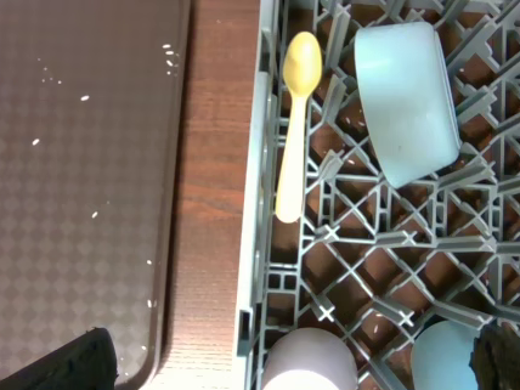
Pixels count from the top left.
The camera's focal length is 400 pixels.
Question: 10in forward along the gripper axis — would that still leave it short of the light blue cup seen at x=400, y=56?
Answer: no

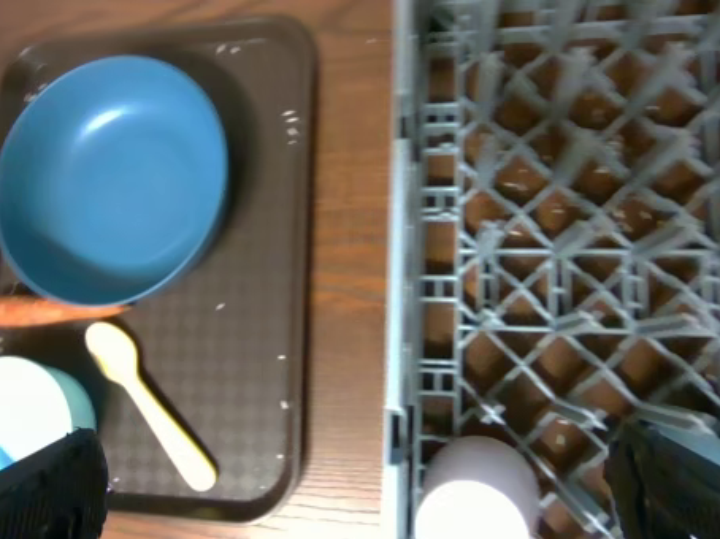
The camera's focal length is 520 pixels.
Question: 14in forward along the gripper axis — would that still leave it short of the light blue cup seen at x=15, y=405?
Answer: no

